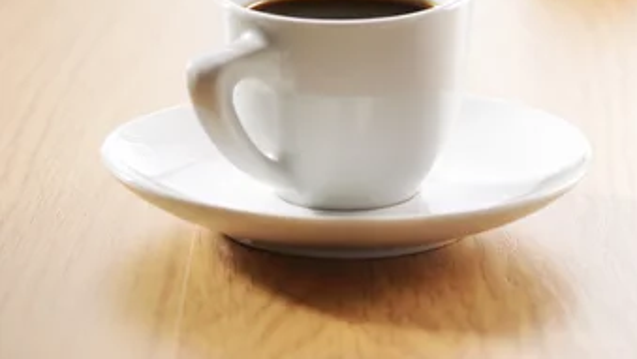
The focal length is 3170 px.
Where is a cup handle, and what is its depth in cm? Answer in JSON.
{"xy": [222, 106], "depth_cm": 79.3}
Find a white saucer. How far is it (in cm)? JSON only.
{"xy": [444, 211], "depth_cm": 78.2}
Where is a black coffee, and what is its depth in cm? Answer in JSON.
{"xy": [341, 6], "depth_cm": 84.1}
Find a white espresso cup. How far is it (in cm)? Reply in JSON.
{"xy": [335, 78], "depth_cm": 79.0}
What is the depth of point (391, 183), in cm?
79.9
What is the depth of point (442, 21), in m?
0.802
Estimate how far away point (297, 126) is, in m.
0.797
